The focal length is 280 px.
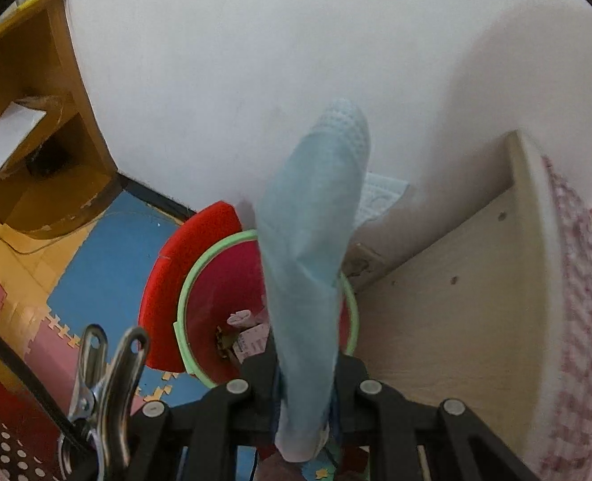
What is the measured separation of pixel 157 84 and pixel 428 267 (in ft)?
1.931

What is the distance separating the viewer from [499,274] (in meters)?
0.241

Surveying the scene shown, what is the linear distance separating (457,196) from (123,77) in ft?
2.173

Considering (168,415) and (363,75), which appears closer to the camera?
(168,415)

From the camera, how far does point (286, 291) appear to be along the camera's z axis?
0.062 metres

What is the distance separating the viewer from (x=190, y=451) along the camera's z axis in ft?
0.157

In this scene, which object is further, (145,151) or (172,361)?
(145,151)

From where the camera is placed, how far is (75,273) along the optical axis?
738mm

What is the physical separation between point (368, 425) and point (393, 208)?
0.432 metres

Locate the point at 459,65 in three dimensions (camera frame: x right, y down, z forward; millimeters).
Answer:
(174, -195, 215)

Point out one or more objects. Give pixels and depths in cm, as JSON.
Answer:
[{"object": "red bin", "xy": [222, 298], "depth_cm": 49.0}, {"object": "pale blue mask", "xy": [311, 271], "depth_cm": 6.0}]

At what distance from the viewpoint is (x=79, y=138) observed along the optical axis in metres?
0.628

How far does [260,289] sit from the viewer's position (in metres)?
0.563

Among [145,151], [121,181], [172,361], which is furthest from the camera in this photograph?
[121,181]

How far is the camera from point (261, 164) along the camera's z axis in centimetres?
50.5

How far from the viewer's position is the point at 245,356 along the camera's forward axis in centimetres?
50.9

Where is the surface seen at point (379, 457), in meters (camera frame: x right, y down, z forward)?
(0.020, 0.051, 0.048)

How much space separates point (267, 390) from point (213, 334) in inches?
17.98
